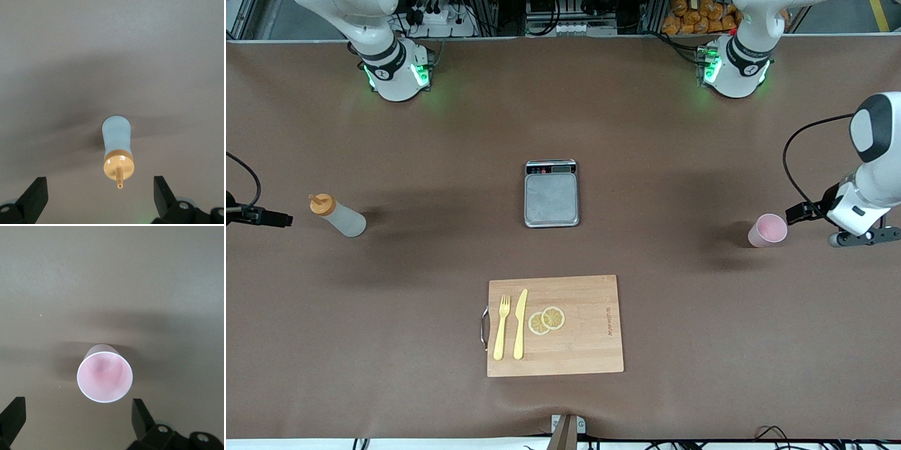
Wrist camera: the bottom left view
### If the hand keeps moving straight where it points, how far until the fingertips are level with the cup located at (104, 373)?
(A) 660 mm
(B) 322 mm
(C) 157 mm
C

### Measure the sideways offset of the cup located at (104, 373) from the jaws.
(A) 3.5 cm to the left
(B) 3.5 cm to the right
B

